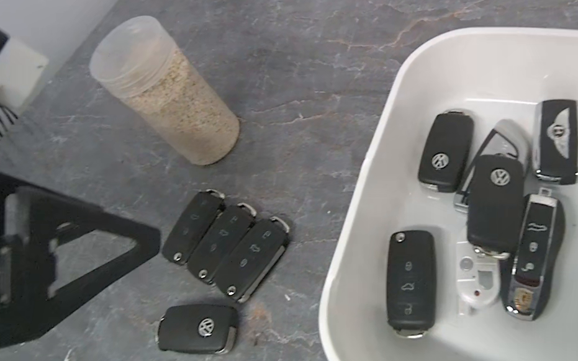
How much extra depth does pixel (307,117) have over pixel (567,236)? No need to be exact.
The gap is 15 centimetres.
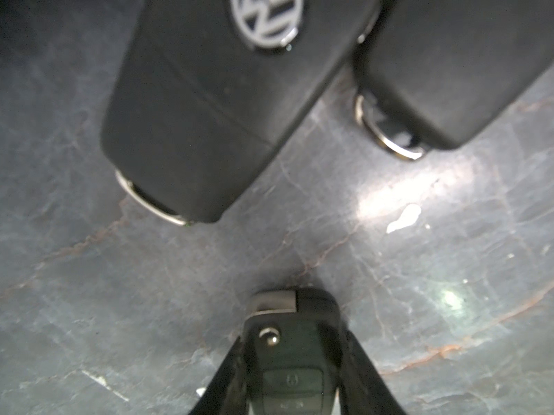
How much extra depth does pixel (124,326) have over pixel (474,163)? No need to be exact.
The gap is 3 centimetres.
